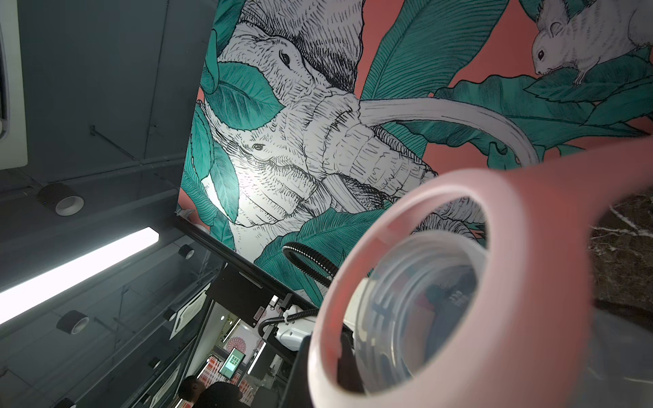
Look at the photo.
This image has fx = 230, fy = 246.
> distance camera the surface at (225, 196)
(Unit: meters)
0.743 m
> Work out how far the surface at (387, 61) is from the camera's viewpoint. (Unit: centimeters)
51.5 cm
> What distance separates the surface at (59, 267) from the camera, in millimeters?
499 mm
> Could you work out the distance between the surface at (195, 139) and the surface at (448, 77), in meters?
0.696 m
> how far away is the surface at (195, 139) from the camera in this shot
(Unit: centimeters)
69.6 cm
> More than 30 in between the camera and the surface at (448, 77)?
No
